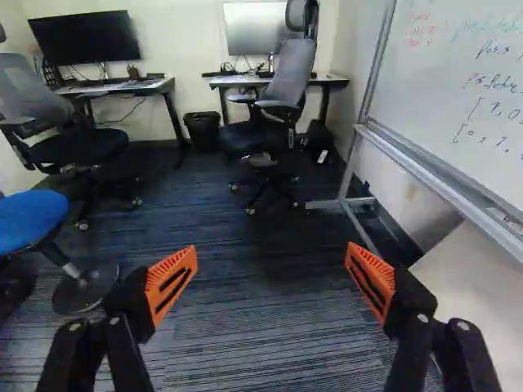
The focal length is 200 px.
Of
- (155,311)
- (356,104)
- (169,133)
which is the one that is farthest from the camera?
(169,133)

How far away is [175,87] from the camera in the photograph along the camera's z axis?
207.1cm

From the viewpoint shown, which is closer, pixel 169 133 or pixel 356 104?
pixel 356 104

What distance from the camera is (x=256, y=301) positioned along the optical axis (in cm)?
99.1

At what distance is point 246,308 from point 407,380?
100.7 centimetres

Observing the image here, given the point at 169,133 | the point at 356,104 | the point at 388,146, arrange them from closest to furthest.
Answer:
the point at 388,146 → the point at 356,104 → the point at 169,133

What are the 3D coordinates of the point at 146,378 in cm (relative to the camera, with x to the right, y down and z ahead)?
(-5.2, 7.3, 7.9)

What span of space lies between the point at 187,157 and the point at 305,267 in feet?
5.943

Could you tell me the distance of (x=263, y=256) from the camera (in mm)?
1199

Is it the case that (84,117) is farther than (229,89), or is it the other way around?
(229,89)

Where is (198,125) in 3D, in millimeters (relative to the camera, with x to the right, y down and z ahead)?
(-754, -849, 2092)

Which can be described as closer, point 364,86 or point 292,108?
point 292,108

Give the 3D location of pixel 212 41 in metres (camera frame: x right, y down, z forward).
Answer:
(-0.545, -1.555, 1.844)

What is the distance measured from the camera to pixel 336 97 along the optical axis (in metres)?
2.062

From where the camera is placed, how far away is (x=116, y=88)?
1548mm

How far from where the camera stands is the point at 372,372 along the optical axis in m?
0.769

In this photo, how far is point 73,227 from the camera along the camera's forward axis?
1373mm

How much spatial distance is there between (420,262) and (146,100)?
281.4cm

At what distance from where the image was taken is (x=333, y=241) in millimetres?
1275

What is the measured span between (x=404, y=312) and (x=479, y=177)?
2.259 feet

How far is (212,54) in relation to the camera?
1.911 meters

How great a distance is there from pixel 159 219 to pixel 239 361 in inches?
43.01

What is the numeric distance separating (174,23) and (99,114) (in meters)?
1.308
